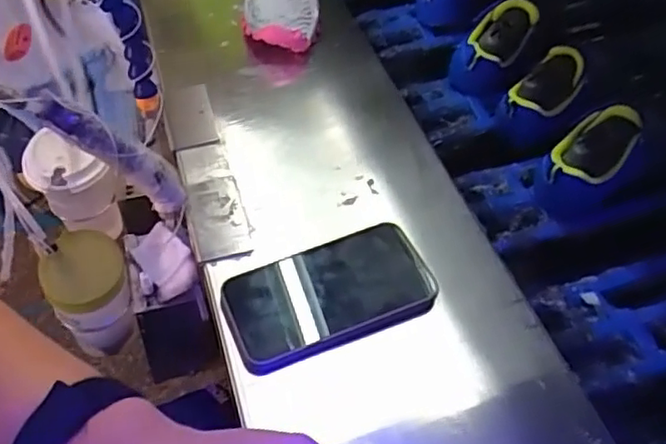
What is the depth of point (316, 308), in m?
0.493
